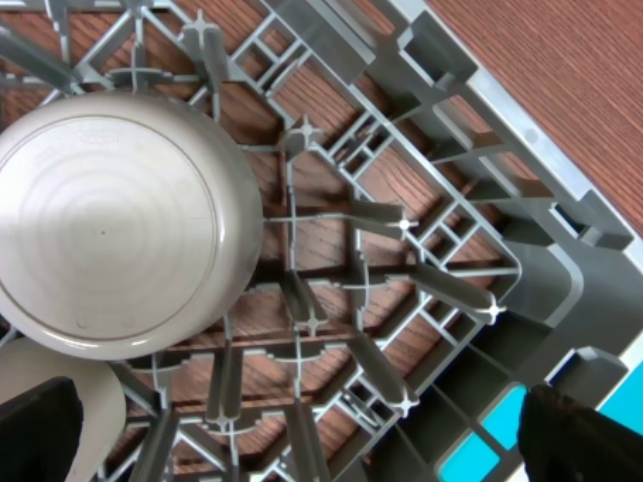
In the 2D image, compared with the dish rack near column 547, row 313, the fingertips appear lower.
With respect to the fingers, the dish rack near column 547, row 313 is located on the right.
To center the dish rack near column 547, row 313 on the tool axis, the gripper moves 5.0 inches to the right and 2.6 inches down.
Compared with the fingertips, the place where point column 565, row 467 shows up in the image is lower.
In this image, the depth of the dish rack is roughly 9.3 inches.
